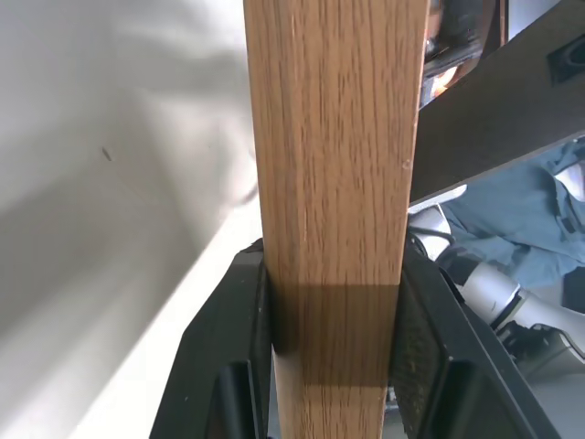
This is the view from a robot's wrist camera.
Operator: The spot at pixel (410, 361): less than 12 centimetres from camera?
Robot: yes
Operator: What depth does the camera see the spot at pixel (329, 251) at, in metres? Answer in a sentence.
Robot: Along the camera's viewing axis, the spot at pixel (329, 251) is 0.071 metres out.
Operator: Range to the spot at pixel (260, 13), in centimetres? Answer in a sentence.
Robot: The spot at pixel (260, 13) sits 6.3 centimetres from the camera.
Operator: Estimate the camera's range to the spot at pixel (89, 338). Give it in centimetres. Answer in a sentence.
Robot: The estimated depth of the spot at pixel (89, 338) from the camera is 15.6 centimetres.
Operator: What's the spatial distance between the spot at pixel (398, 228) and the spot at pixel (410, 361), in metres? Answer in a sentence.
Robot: The 3D distance between the spot at pixel (398, 228) and the spot at pixel (410, 361) comes to 0.026 metres.
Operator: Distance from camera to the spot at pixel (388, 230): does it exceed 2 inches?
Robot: yes
